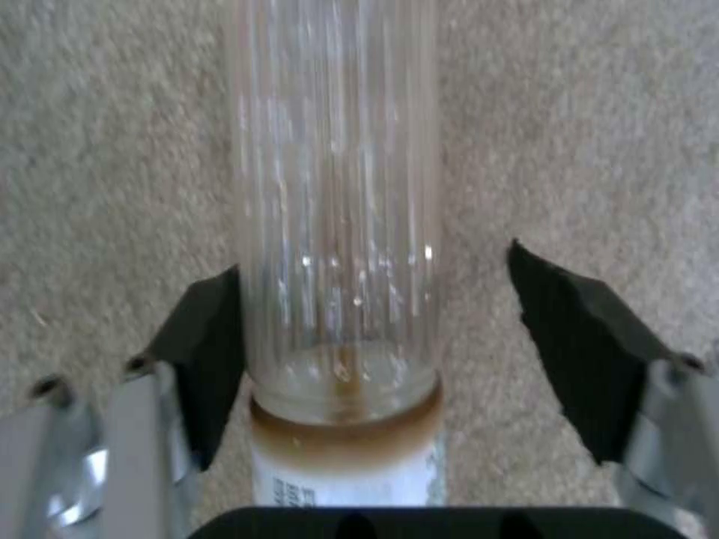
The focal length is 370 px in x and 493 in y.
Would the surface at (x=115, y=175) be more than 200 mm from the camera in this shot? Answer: nope
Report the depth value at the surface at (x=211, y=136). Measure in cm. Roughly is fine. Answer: I'd say 11 cm.
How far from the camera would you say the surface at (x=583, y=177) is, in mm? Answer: About 122 mm.
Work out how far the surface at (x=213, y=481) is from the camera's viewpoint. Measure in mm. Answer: Depth: 126 mm.
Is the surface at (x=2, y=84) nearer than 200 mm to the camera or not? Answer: yep
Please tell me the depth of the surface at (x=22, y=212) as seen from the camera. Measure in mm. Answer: The surface at (x=22, y=212) sits about 113 mm away.
